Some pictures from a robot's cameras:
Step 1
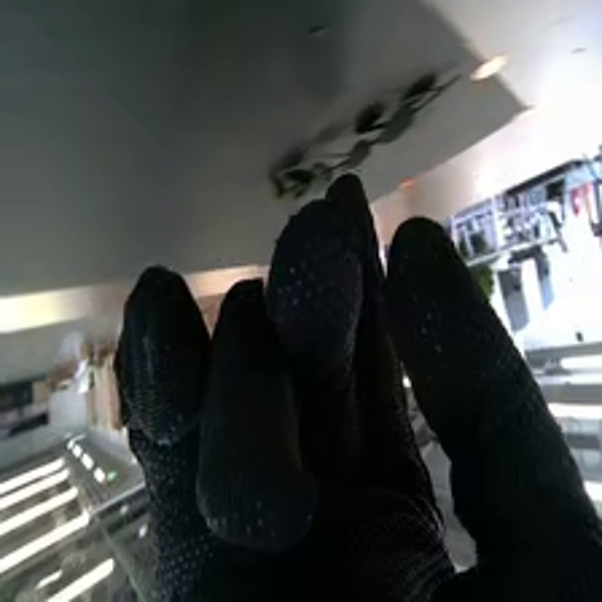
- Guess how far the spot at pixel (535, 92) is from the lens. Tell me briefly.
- The depth is 195 mm.
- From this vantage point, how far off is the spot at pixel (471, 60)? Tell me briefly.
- 146 mm or so.
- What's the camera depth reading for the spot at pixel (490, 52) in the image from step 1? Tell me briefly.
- Maybe 144 mm.
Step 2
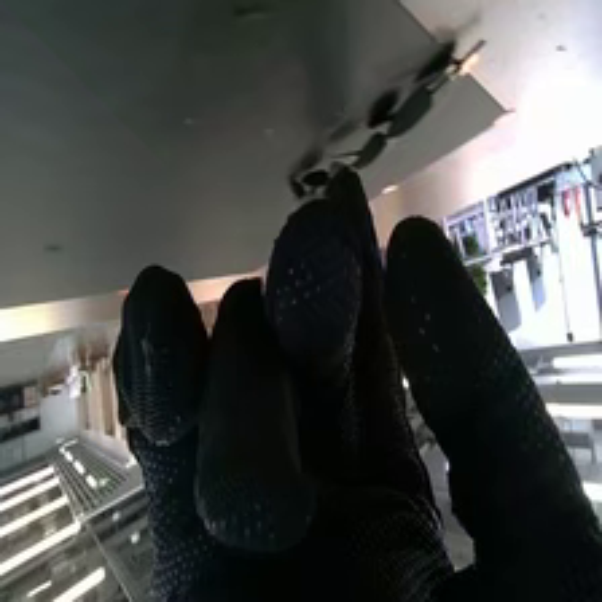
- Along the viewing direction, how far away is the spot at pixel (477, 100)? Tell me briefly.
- Its depth is about 172 mm.
